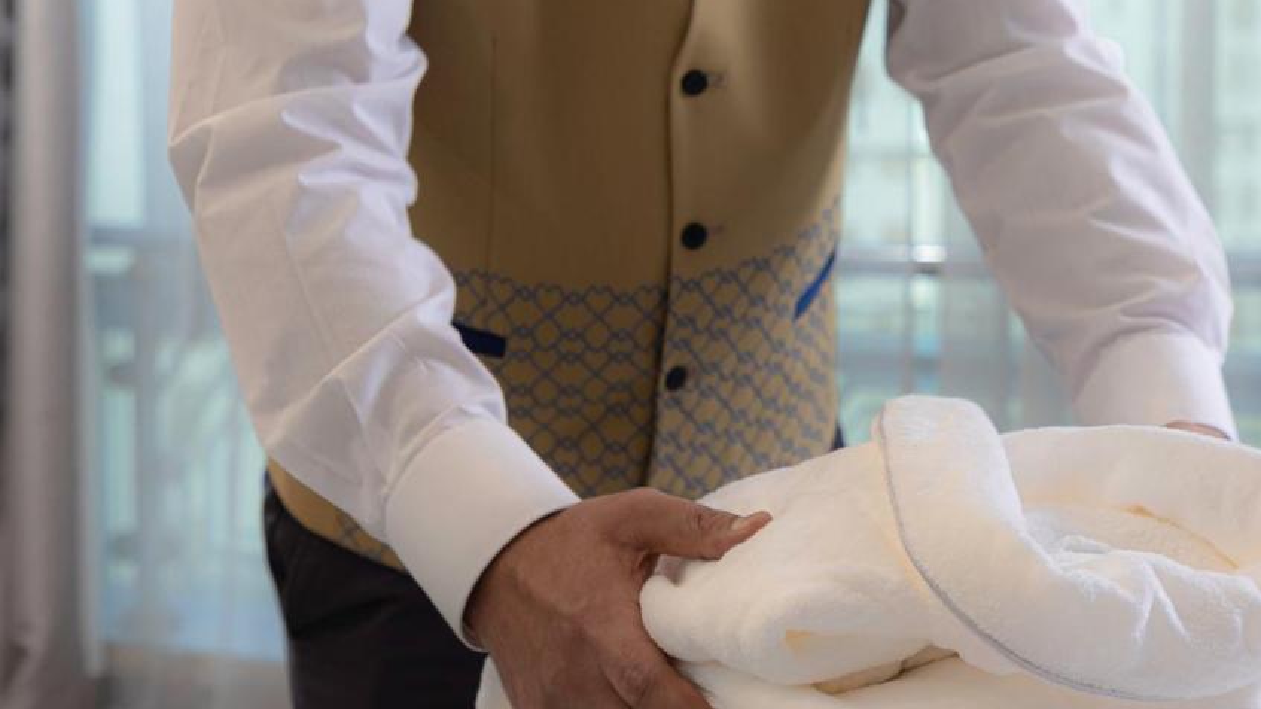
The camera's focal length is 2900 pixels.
farther object (the shirt cuff at (468, 508) | the white linen at (1056, 657)):
shirt cuff
the shirt cuff at (468, 508) width estimate (metres):
0.06
the white linen at (1056, 657)–the shirt cuff at (468, 508) distance (metres):
0.42
